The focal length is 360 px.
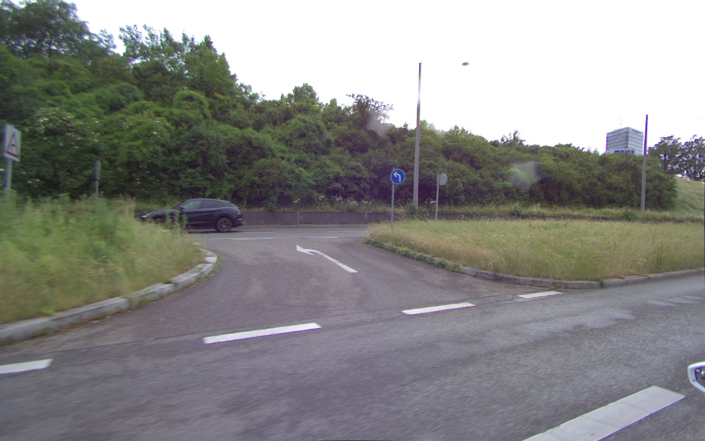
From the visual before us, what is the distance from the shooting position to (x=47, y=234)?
6.63 m

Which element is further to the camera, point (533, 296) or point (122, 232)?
point (122, 232)

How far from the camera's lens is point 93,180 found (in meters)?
19.4

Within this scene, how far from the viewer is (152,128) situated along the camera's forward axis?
20556mm

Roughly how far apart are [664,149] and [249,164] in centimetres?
8267

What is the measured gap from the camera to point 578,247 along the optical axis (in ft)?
33.5

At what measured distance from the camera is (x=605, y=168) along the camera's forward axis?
144ft

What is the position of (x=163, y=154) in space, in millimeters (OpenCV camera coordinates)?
(-11253, -3864, 21259)

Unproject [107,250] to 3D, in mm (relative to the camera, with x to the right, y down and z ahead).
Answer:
(-4306, 452, 6280)

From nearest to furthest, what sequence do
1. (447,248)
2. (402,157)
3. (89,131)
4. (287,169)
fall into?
(447,248)
(89,131)
(287,169)
(402,157)

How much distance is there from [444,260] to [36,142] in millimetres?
20995

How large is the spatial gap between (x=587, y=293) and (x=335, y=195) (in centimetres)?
2049

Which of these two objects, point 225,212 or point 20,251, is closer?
point 20,251

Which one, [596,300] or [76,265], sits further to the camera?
[596,300]

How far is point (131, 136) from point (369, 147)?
17574mm

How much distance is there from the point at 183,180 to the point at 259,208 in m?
4.54

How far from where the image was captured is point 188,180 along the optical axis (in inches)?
836

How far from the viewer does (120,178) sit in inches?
793

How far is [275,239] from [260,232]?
2.67 m

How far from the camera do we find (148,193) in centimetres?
2094

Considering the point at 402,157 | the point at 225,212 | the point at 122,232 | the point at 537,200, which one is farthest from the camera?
the point at 537,200

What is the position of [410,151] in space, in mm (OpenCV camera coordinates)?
(4690, -5863, 30738)

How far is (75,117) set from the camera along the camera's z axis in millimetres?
19609
